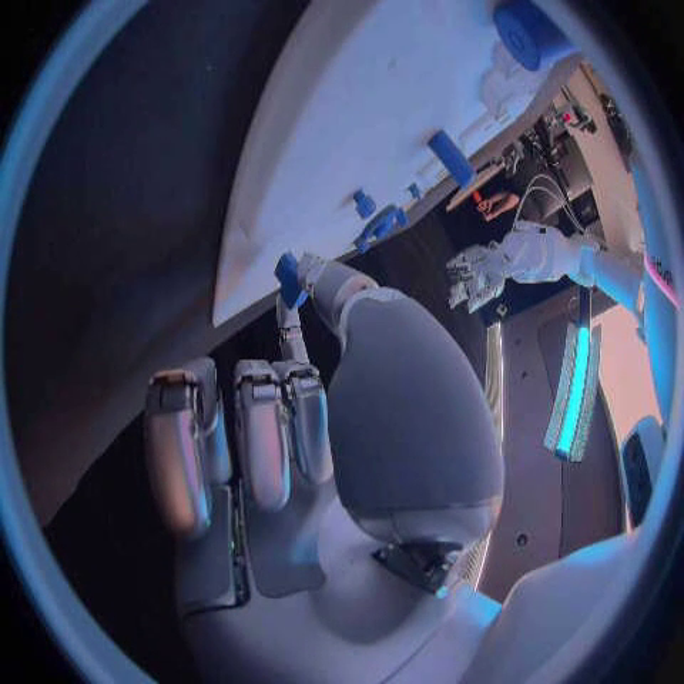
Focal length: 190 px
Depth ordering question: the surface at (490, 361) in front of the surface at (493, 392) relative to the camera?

No.

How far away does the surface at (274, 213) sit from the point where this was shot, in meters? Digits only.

0.079

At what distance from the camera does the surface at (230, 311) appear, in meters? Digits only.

0.167

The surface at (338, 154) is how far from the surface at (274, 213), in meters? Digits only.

0.036

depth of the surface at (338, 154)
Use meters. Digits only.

0.069

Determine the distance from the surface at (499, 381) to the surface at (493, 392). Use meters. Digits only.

0.180

